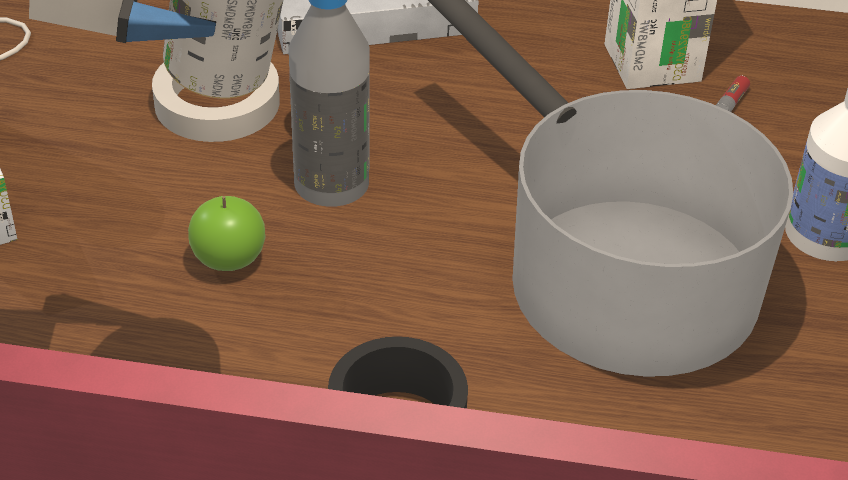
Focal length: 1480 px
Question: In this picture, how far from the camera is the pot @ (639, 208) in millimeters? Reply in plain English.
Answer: From where the picture was taken, the pot @ (639, 208) is about 1221 mm away.

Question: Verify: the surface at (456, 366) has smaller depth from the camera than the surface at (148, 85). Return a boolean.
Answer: True

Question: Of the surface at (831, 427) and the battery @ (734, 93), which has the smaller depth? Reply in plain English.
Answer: When the surface at (831, 427) and the battery @ (734, 93) are compared by distance to the camera, the closer is the surface at (831, 427).

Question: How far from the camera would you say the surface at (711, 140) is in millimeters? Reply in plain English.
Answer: The distance from the camera to the surface at (711, 140) is 1161 mm.

